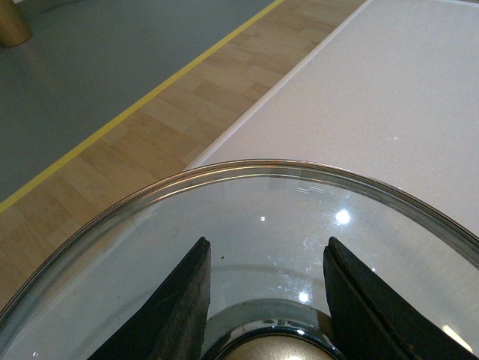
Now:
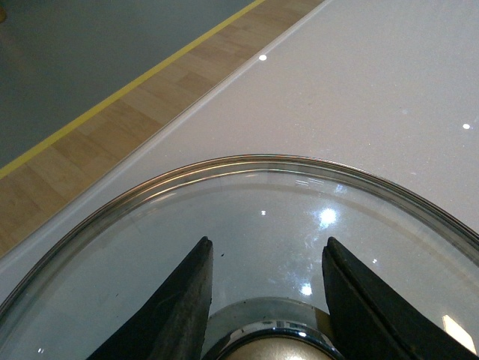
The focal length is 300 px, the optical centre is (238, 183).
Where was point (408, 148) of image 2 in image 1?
[393, 170]
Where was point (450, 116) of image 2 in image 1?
[429, 142]
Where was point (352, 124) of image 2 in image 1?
[350, 151]
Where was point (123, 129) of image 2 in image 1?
[143, 138]
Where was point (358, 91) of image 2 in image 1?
[356, 123]
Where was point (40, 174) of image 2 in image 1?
[69, 182]
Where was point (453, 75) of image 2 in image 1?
[434, 106]
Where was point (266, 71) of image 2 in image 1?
[282, 107]
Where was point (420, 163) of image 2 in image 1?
[402, 183]
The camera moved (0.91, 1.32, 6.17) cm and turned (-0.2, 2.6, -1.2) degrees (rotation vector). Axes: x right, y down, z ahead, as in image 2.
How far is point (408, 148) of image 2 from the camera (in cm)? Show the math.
Match in image 1: (393, 170)
Lens distortion: small
Without the rotation = (393, 170) rotated by (0.2, -2.6, 1.2) degrees = (376, 172)
Shift in x = 376 - 408 = -32 px
Pixels from centre = 376 - 238 = 138 px
Depth = (focal length * move right - pixels from centre * move ahead) / shift = (300 * 0.91 - 138 * 6.17) / (-32) = (273 - 851.46) / (-32) = -578.46 / (-32) = 18.1 cm
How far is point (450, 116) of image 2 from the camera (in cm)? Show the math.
Match in image 1: (429, 142)
Lens distortion: small
Without the rotation = (429, 142) rotated by (0.2, -2.6, 1.2) degrees = (411, 146)
Shift in x = 411 - 450 = -39 px
Pixels from centre = 411 - 238 = 173 px
Depth = (focal length * move right - pixels from centre * move ahead) / shift = (300 * 0.91 - 173 * 6.17) / (-39) = (273 - 1067.41) / (-39) = -794.41 / (-39) = 20.4 cm
